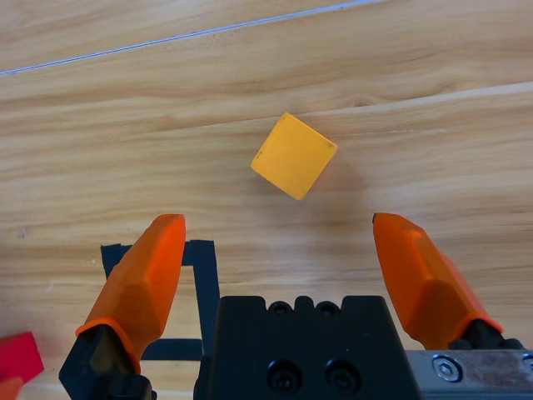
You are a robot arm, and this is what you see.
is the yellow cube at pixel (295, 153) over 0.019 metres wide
yes
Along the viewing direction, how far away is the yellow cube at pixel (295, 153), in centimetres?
about 19.8 centimetres
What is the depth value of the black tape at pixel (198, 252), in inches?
about 10.2 inches
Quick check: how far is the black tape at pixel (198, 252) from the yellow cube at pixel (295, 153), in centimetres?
about 11.6 centimetres
